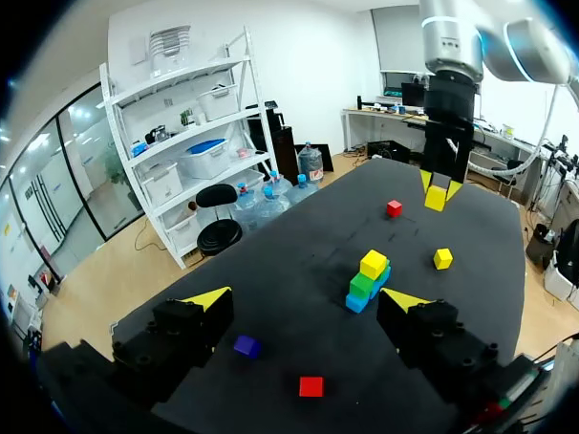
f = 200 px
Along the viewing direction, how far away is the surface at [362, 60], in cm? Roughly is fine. 223 cm
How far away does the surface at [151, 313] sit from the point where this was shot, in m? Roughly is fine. 0.35 m
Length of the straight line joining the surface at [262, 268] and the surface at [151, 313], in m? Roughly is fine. 0.30 m
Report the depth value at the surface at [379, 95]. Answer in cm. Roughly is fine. 273 cm
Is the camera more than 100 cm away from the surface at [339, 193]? no
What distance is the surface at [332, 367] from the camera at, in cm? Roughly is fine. 24 cm
